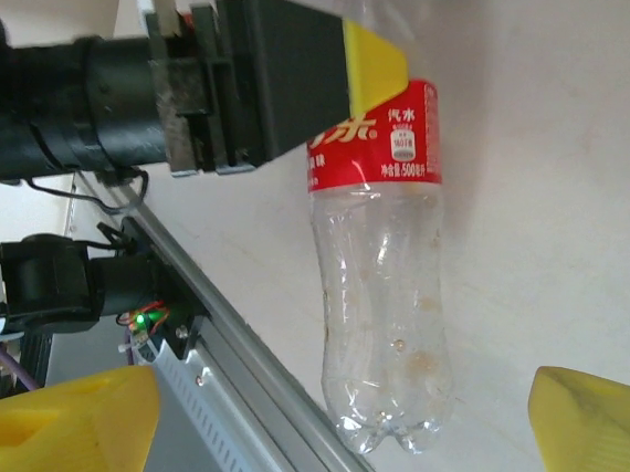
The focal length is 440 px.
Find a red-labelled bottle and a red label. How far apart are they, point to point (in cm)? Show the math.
Red-labelled bottle: pixel (376, 164), depth ~ 18.3 cm
Red label: pixel (388, 144), depth ~ 18.3 cm
Offset in the image plane ~ 1.0 cm
Depth offset = 18.3 - 18.3 = 0.0 cm
Total distance = sqrt(offset in the image plane**2 + depth offset**2) = sqrt(1.0**2 + 0.0**2) = 1.0 cm
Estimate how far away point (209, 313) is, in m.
0.419
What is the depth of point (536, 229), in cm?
21.2
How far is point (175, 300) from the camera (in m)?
0.445
